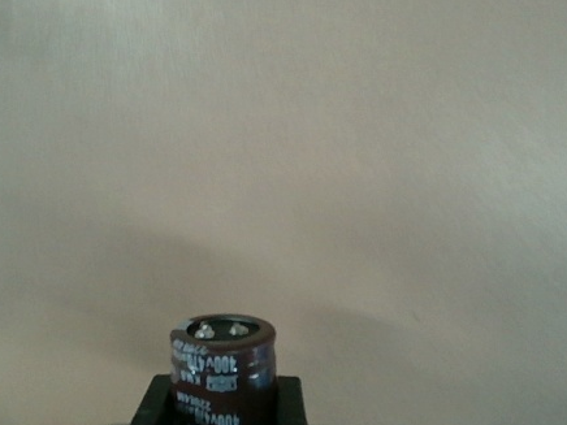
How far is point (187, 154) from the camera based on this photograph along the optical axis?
0.703 feet

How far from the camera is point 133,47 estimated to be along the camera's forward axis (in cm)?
20.8

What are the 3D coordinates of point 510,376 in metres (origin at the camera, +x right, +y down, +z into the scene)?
(0.100, 0.072, 0.224)

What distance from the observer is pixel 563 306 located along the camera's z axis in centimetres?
21.7

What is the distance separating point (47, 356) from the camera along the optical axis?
0.764 feet

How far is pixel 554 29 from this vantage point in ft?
0.657

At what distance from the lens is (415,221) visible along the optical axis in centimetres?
21.5

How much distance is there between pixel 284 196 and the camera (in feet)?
0.707

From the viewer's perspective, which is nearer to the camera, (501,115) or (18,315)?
(501,115)

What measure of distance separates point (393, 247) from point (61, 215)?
0.147 m

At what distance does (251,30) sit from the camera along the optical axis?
0.673 ft

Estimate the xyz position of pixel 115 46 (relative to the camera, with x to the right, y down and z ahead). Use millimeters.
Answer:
(-70, -69, 208)

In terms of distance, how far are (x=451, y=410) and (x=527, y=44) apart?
0.516 feet

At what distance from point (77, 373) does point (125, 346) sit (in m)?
0.029

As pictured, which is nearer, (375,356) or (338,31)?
(338,31)

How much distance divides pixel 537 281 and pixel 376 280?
0.067m

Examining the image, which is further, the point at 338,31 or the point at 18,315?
the point at 18,315
